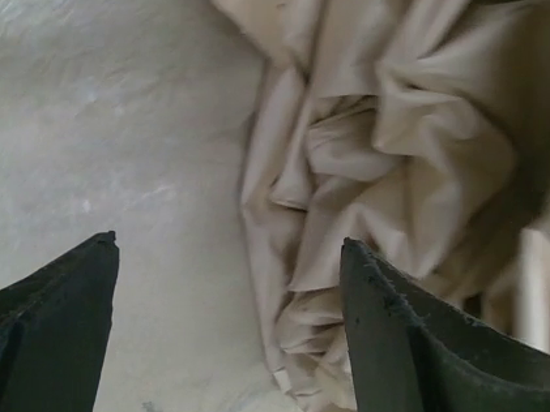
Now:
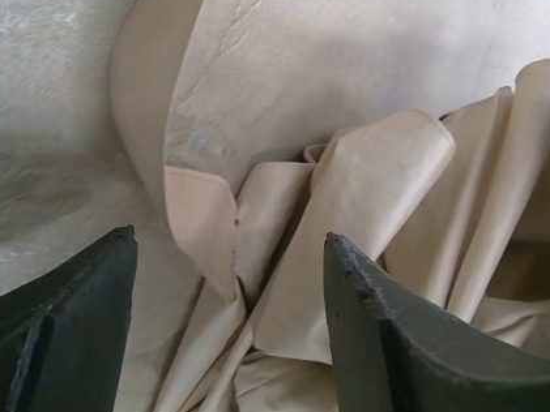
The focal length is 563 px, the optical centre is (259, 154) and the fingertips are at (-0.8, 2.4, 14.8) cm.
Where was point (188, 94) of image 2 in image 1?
out of view
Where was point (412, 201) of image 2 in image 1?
out of view
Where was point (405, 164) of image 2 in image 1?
out of view
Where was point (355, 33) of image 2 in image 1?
out of view
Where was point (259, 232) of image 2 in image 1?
[301, 9]
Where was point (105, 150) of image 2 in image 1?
out of view
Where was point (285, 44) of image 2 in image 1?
out of view
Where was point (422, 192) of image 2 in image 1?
out of view
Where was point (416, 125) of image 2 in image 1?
out of view
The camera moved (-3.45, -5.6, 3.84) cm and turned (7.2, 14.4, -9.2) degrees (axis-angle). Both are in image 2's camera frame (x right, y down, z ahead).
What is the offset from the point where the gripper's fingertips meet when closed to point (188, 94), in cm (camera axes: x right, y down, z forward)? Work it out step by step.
In image 1: out of view, so can't triangulate
Depth by eye ≈ 17.8 cm
Right of the camera = (x - centre x) × depth / focal length = (188 - 259) × 17.8 / 563 = -2.2 cm
Down from the camera = (y - centre y) × depth / focal length = (94 - 154) × 17.8 / 563 = -1.9 cm
From the fingertips = (right, down, depth) - fingertips = (-2.2, -1.9, 17.8) - (-0.8, 2.4, 14.8) = (-1.4, -4.3, 3.0) cm
Would closing now pinch that exact spot? no
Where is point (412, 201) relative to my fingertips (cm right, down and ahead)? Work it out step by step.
In image 1: out of view, so can't triangulate
Depth by eye ≈ 16.6 cm
Right of the camera = (x - centre x) × depth / focal length = (412 - 259) × 16.6 / 563 = 4.5 cm
Down from the camera = (y - centre y) × depth / focal length = (201 - 154) × 16.6 / 563 = 1.4 cm
From the fingertips = (right, down, depth) - fingertips = (4.5, 1.4, 16.6) - (-0.8, 2.4, 14.8) = (5.3, -1.0, 1.8) cm
Would closing now pinch that exact spot? no
